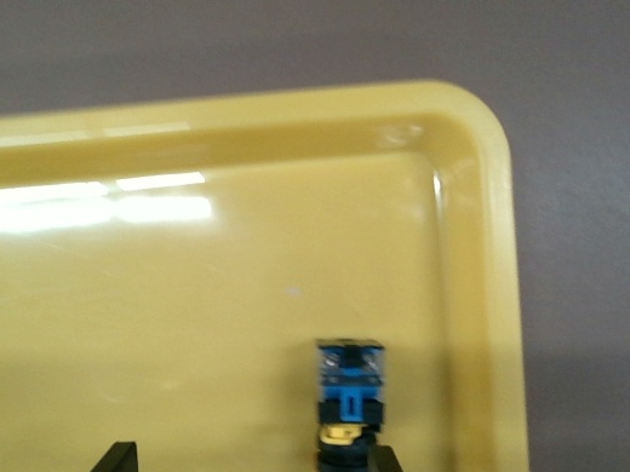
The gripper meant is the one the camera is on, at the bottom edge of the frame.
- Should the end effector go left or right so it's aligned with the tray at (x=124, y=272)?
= left
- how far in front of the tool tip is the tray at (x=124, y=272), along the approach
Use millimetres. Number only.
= 84
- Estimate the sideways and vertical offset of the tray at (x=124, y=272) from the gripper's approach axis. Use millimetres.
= 72 left, 60 up
